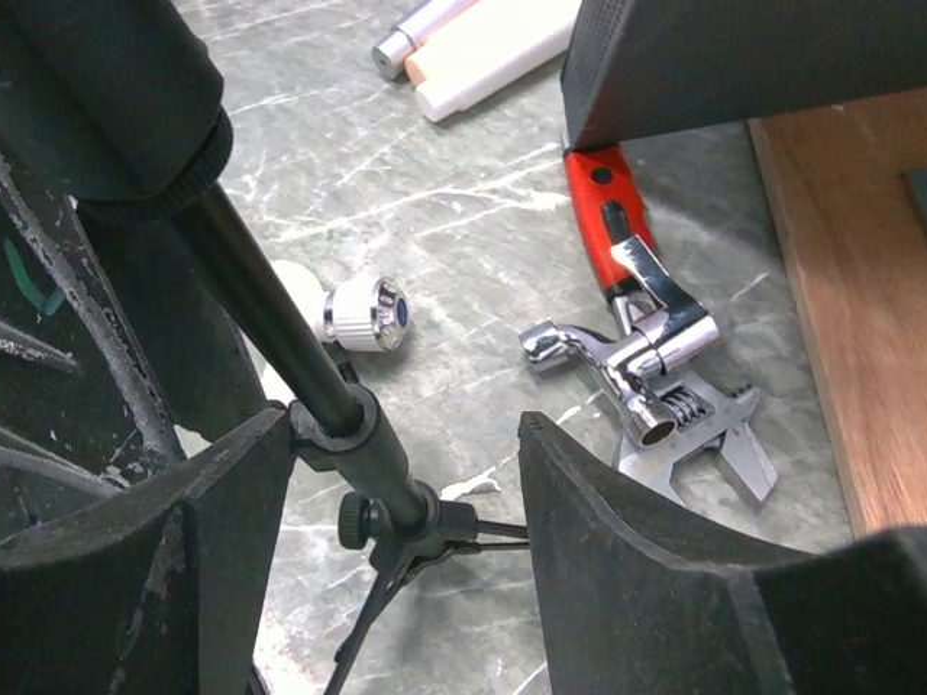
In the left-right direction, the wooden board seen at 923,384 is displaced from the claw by 22.5 cm right.
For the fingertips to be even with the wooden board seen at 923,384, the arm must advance 8.3 cm.
